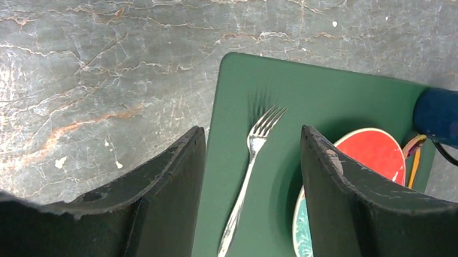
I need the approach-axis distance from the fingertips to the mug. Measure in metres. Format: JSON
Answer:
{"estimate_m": 0.191}
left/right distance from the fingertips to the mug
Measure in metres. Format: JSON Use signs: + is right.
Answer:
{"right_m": 0.293}
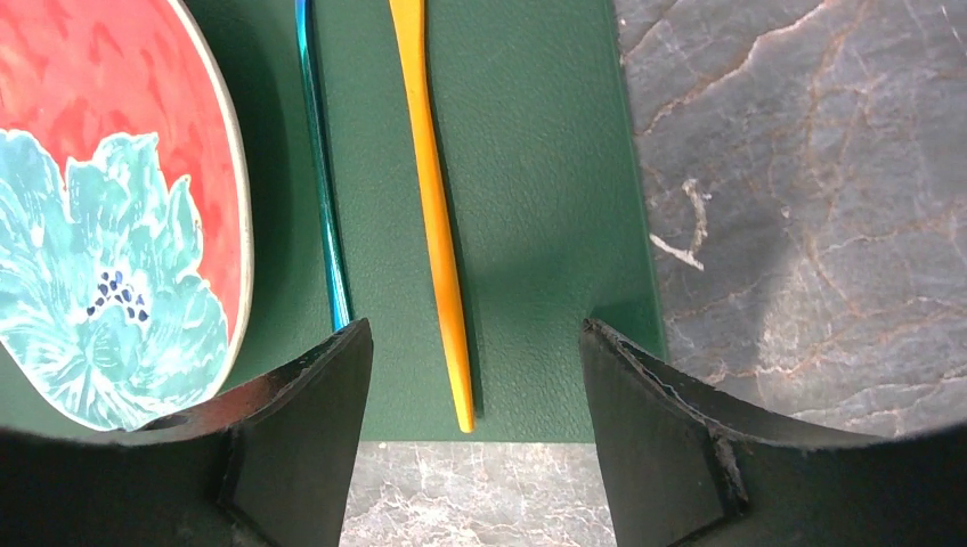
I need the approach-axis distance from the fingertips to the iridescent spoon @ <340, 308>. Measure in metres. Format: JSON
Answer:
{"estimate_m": 0.028}
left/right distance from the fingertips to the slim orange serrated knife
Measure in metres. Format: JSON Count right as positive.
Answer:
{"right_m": -0.006}
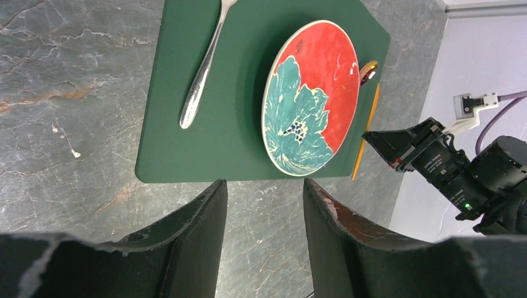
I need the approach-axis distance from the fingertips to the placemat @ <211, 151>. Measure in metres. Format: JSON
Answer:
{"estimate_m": 0.115}
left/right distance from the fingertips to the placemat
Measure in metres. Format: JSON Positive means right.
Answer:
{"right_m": -0.062}
